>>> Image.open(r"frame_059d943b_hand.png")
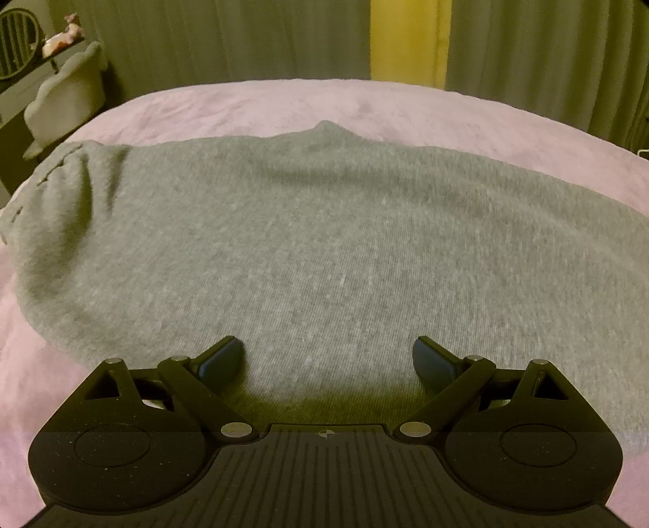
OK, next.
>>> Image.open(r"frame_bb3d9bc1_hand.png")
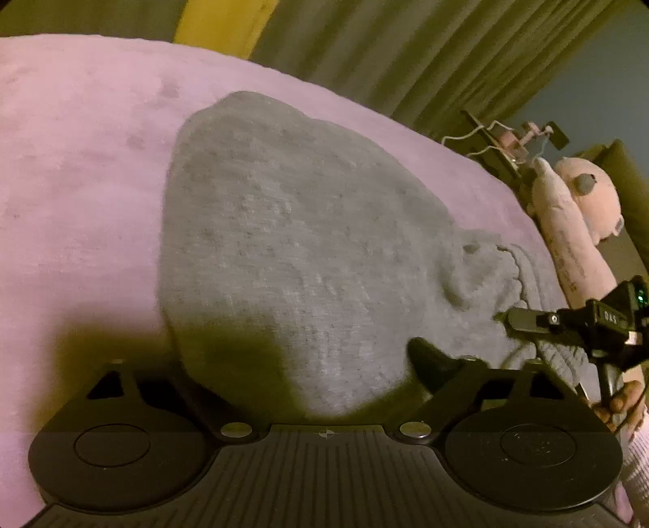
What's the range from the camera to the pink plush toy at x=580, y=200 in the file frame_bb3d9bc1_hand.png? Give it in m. Its depth is about 0.771 m.
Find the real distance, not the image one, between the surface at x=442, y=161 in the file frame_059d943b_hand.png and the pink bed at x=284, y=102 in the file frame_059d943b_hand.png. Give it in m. Close to 0.299 m.
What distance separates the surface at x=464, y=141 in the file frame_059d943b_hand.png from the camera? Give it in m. Around 0.320 m.
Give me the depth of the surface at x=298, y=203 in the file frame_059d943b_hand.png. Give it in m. Approximately 0.206 m.
